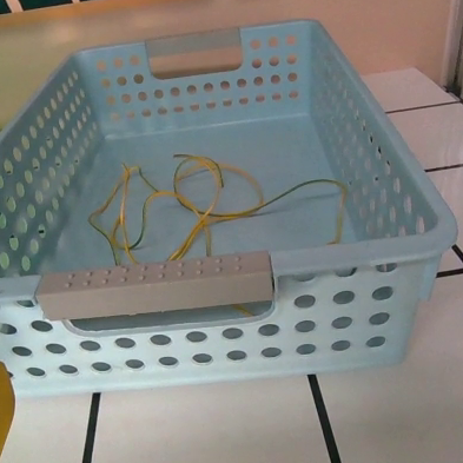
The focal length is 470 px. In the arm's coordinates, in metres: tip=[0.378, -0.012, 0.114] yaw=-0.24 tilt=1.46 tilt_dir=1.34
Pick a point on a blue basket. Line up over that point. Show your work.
Blue basket: at (156, 280)
Spot straight below the gripper: below the picture
Offset right in the picture ≈ -0.028 m
Offset up in the picture ≈ 0.056 m
Picture right, in the arm's axes = (cos(yaw), sin(yaw)) = (cos(-0.24), sin(-0.24)) = (0.971, -0.238)
Picture up, in the arm's axes = (-sin(yaw), cos(yaw)) = (0.238, 0.971)
Move = offset right × picture right + offset up × picture up = -0.028 × (0.971, -0.238) + 0.056 × (0.238, 0.971) = (-0.014, 0.061) m
Target = tip + move = (0.378, -0.012) + (-0.014, 0.061) = (0.364, 0.049) m
Length of the move = √((-0.014)² + 0.061²) = 0.063 m
Lined up already (within 0.02 m)? 0.063 ≥ 0.02, so no
